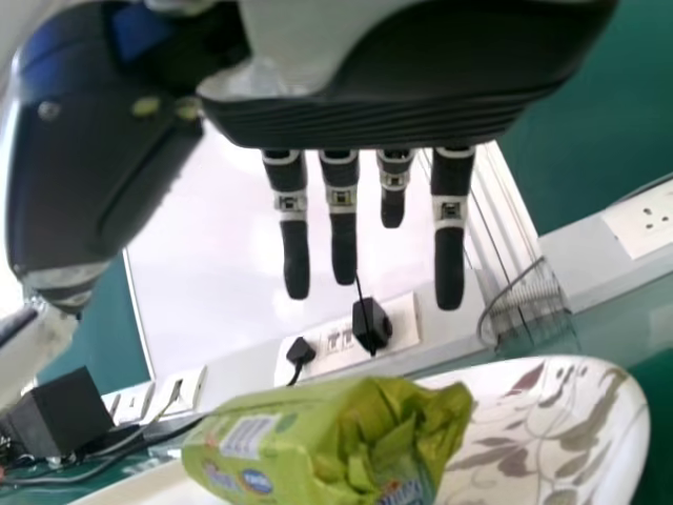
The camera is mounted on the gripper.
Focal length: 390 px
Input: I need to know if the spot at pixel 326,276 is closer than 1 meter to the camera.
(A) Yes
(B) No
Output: (A)
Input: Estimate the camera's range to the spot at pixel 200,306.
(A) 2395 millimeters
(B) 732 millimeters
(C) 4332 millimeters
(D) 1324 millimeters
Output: (B)
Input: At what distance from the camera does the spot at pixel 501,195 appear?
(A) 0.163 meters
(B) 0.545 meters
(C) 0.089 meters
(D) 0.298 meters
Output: (B)
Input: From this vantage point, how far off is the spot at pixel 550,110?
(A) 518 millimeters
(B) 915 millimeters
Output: (A)
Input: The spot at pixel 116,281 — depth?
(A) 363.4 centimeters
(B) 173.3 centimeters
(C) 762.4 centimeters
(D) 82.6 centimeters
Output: (D)
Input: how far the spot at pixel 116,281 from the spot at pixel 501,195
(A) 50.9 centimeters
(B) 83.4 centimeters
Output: (B)
